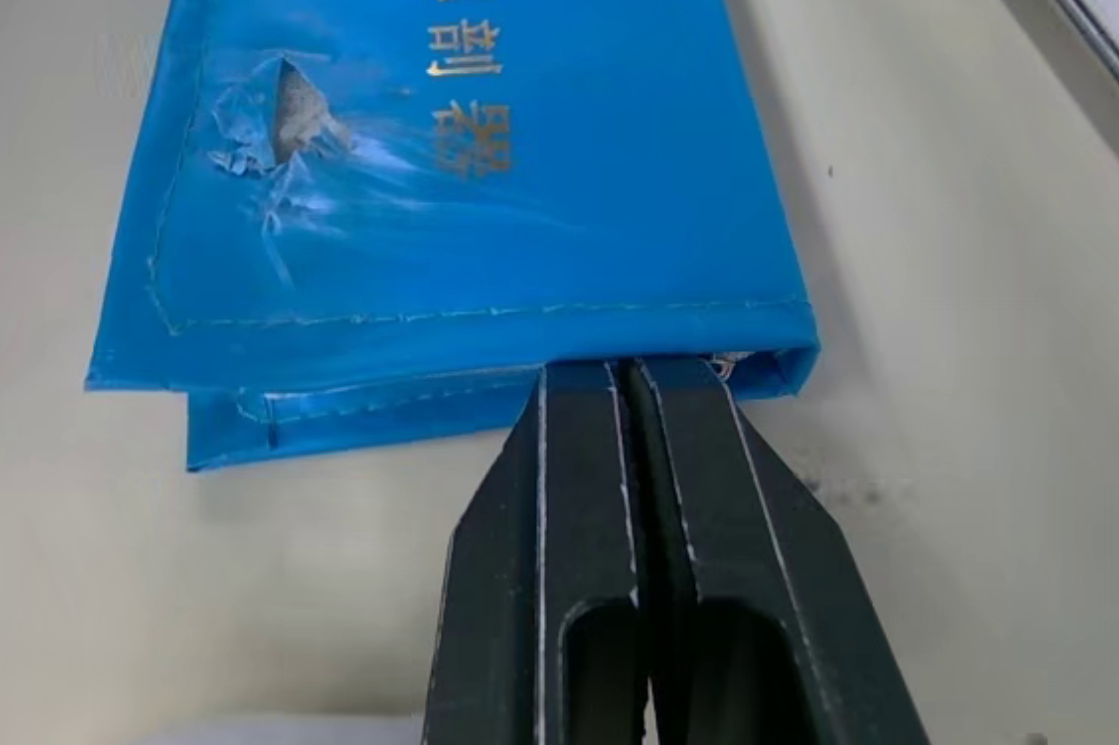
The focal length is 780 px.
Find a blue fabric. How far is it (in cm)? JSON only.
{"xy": [386, 215], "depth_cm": 10.6}
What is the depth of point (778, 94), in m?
0.126
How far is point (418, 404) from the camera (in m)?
0.104
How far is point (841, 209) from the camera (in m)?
0.116
